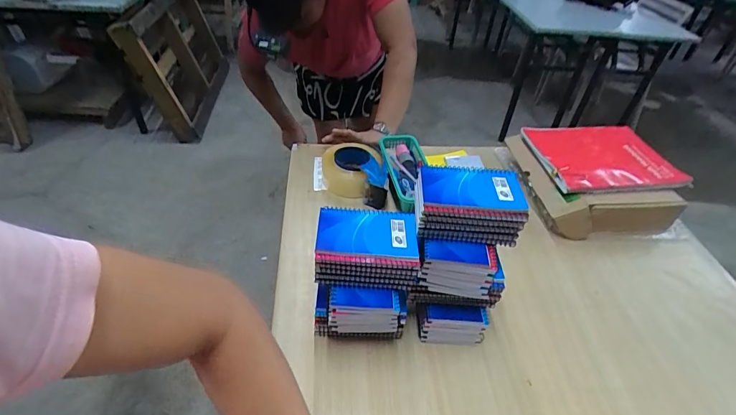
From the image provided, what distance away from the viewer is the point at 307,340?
0.605 meters

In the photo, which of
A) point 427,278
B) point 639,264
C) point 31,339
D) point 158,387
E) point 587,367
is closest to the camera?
point 31,339

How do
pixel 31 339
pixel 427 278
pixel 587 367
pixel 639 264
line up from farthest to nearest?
pixel 639 264
pixel 587 367
pixel 427 278
pixel 31 339

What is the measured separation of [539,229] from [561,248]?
53mm

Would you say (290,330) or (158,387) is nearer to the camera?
(290,330)

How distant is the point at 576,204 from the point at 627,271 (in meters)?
0.155

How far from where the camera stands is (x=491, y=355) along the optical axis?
0.607 metres

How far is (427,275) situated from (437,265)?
1.03 inches

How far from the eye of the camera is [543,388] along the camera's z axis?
582 millimetres

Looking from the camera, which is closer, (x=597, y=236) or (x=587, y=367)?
(x=587, y=367)

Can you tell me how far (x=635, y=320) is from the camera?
688 millimetres

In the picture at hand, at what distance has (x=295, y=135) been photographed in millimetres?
1497

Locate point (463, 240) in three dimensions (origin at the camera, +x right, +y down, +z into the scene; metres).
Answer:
(0.125, 0.044, 0.534)

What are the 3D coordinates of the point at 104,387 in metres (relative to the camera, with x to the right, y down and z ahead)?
(-0.936, 0.638, 1.438)

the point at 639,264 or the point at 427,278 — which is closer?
the point at 427,278

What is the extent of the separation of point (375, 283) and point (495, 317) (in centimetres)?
23.0

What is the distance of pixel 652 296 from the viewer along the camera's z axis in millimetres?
729

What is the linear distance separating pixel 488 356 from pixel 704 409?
0.988 feet

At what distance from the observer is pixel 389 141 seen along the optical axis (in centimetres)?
100.5

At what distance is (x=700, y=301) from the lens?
72.5 cm

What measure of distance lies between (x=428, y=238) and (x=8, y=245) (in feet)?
1.402

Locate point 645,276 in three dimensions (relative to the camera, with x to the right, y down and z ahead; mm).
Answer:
(525, 131, 765)

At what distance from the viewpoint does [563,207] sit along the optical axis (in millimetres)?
811
